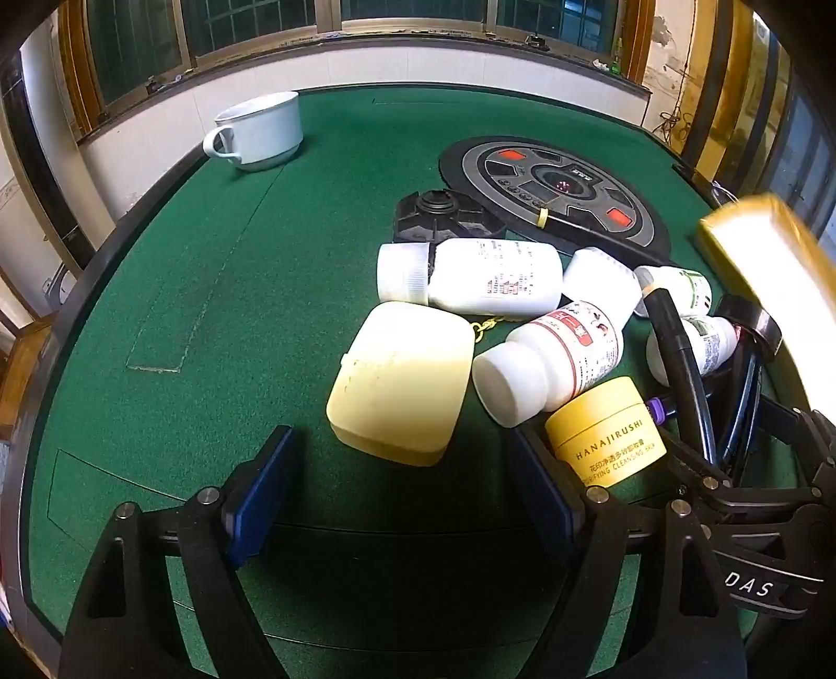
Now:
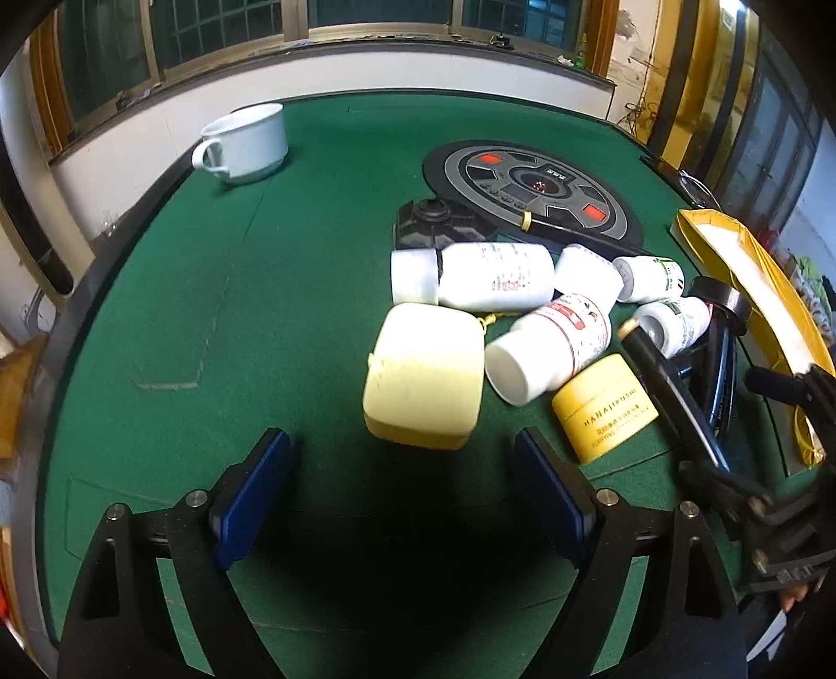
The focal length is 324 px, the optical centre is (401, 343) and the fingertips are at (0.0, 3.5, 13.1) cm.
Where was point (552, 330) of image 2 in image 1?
[552, 343]
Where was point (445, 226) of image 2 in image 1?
[450, 220]
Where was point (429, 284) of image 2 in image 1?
[417, 281]
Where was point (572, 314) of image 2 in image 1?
[578, 325]
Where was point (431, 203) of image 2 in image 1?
[437, 195]
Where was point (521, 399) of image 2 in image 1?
[509, 420]
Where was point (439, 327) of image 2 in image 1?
[423, 330]
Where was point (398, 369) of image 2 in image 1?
[370, 373]
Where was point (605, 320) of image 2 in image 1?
[617, 335]
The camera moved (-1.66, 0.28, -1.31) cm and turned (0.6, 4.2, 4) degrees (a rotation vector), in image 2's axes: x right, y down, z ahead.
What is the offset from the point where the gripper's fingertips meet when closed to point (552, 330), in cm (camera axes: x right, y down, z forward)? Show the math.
Match in image 1: (552, 343)
Lens distortion: small
Corrected for the turn = (552, 343) rotated by (-0.6, -4.2, -4) degrees = (524, 337)
Parallax in x = 524 − 552 = -28 px
Pixels from centre = 524 − 401 = 123 px
Depth = (focal length × move right − pixels from centre × move ahead) ÷ parallax = (324 × (-1.66) − 123 × (-1.31)) ÷ (-28) = (-537.84 − (-161.13)) ÷ (-28) = -376.71 ÷ (-28) = 13.5 cm
Right of the camera ≈ 6.8 cm
Down from the camera ≈ -0.6 cm
From the fingertips = (right, down, depth) − fingertips = (6.8, -0.6, 13.5) − (0.0, 3.5, 13.1) = (6.8, -4.1, 0.4) cm
Between the fingers? no
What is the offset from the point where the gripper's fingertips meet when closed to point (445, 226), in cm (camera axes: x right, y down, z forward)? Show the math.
Match in image 1: (450, 220)
Lens distortion: small
Corrected for the turn = (450, 220) rotated by (-0.6, -4.2, -4) degrees = (417, 222)
Parallax in x = 417 − 445 = -28 px
Pixels from centre = 417 − 401 = 16 px
Depth = (focal length × move right − pixels from centre × move ahead) ÷ parallax = (324 × (-1.66) − 16 × (-1.31)) ÷ (-28) = (-537.84 − (-20.96)) ÷ (-28) = -516.88 ÷ (-28) = 18.5 cm
Right of the camera ≈ 2.6 cm
Down from the camera ≈ -7.1 cm
From the fingertips = (right, down, depth) − fingertips = (2.6, -7.1, 18.5) − (0.0, 3.5, 13.1) = (2.6, -10.6, 5.4) cm
Between the fingers? no
